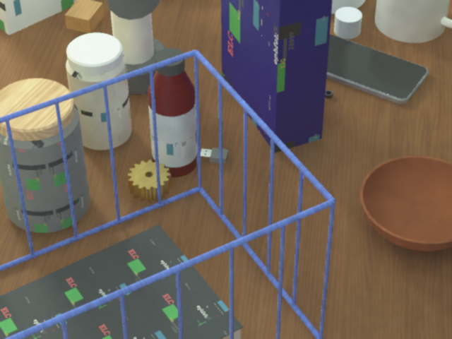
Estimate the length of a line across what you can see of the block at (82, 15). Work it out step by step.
True span ~ 4.4 cm
Endpoints: (67, 12), (101, 19)
Span in pixels = sqrt((101 - 67)**2 + (19 - 12)**2) = 35 px
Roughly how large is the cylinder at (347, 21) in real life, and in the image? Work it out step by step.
True span ~ 4.0 cm
Endpoints: (346, 38), (349, 7)
Span in pixels = sqrt((349 - 346)**2 + (38 - 7)**2) = 31 px
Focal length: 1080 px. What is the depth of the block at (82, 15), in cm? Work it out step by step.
Distance from the camera = focal length * true span / span in pixels = 1080 * 4.4 / 35 = 135.8 cm
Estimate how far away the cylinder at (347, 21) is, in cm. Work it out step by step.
Distance from the camera = focal length * true span / span in pixels = 1080 * 4.0 / 31 = 139.4 cm
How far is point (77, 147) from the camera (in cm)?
105.9
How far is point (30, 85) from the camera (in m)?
1.059
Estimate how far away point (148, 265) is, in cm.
103.5
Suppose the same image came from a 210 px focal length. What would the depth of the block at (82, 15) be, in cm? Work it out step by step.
Distance from the camera = focal length * true span / span in pixels = 210 * 4.4 / 35 = 26.4 cm
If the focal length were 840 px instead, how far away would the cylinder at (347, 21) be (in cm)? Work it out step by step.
Distance from the camera = focal length * true span / span in pixels = 840 * 4.0 / 31 = 108.4 cm
